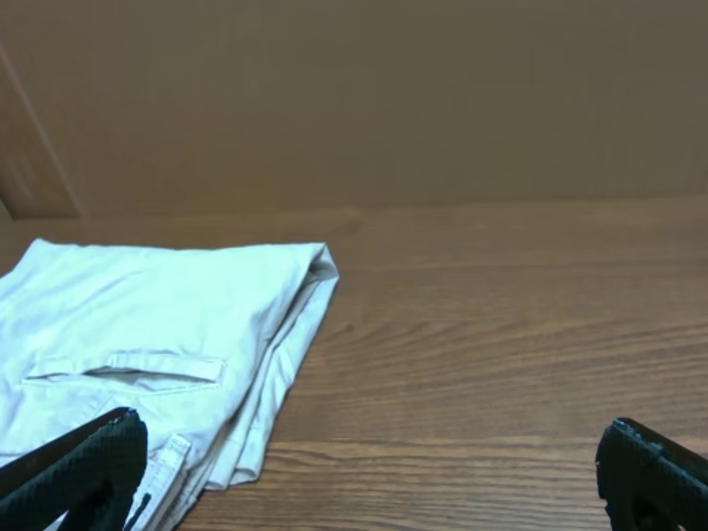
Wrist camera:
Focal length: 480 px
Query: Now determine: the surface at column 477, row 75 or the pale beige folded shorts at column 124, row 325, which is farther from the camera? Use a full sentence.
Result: Seen from the camera, of the surface at column 477, row 75 and the pale beige folded shorts at column 124, row 325 the further one is the surface at column 477, row 75.
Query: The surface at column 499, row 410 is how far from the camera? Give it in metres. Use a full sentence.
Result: The camera sees the surface at column 499, row 410 at a depth of 0.310 metres.
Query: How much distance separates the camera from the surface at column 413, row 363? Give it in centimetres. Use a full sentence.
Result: Looking through the camera, the surface at column 413, row 363 is about 35.7 centimetres away.
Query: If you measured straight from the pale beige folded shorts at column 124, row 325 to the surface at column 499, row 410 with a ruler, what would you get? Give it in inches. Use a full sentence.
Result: In the real scene, the pale beige folded shorts at column 124, row 325 and the surface at column 499, row 410 are separated by 10.7 inches, point to point.
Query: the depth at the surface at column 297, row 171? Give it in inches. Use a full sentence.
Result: In camera coordinates, the surface at column 297, row 171 has a depth of 23.9 inches.
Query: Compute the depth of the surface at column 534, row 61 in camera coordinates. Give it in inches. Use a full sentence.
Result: The distance from the camera to the surface at column 534, row 61 is 20.2 inches.
